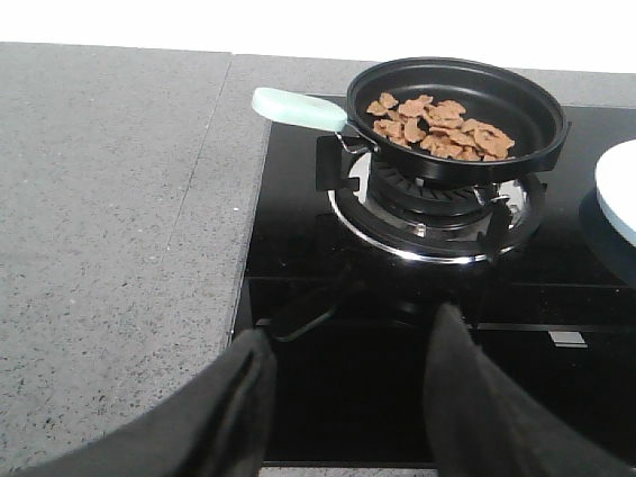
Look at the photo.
Measured along its longest side, the pale handle @ x=300, y=109 is about 2.4 inches.
The distance from the pale handle @ x=300, y=109 to the meat @ x=438, y=126 is 4.9 inches.
The meat @ x=438, y=126 has a depth from the camera of 16.6 inches.
